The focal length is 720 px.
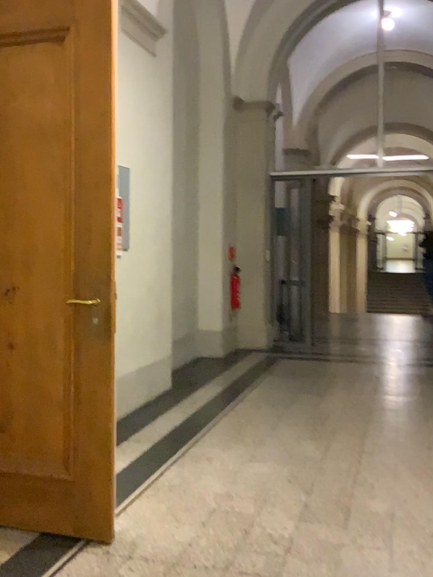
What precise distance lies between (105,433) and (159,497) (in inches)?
25.1

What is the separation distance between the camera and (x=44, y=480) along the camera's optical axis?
3.15 m

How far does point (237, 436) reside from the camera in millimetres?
4608

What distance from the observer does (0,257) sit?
317 cm

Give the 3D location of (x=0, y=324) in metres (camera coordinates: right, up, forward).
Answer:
(-0.96, -0.16, 3.19)

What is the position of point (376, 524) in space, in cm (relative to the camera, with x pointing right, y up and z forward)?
(70, -103, 326)

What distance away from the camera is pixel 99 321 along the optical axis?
3.03 metres

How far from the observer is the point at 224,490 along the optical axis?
364 centimetres

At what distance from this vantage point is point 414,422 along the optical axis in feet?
16.4

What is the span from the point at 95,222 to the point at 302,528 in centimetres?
158

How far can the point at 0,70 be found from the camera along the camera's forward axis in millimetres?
3123

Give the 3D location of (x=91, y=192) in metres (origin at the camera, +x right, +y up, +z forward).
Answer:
(-0.52, 0.40, 2.97)

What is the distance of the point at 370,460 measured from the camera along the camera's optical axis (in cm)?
418

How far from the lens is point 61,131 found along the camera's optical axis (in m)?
3.04
